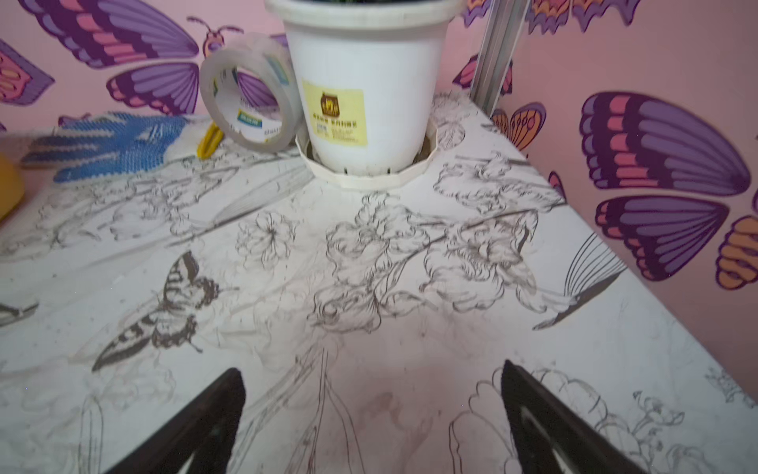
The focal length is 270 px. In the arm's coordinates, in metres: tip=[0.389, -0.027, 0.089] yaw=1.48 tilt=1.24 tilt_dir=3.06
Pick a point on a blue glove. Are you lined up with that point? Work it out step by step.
Blue glove: at (110, 143)
Spot straight below the gripper: (375, 431)
Error right in the image ≈ -0.323 m
Error up in the image ≈ 0.266 m
Image right, in the arm's axes = (cos(yaw), sin(yaw)) = (cos(1.48), sin(1.48)) = (0.091, 0.996)
Image up, in the arm's axes = (-sin(yaw), cos(yaw)) = (-0.996, 0.091)
Move = error right × image right + error up × image up = -0.323 × (0.091, 0.996) + 0.266 × (-0.996, 0.091) = (-0.294, -0.298) m
Goal = tip + move = (0.389, -0.027) + (-0.294, -0.298) = (0.095, -0.325) m
Distance to move = √((-0.294)² + (-0.298)²) = 0.419 m
Lined up (within 0.02 m)? 0.419 ≥ 0.02, so no
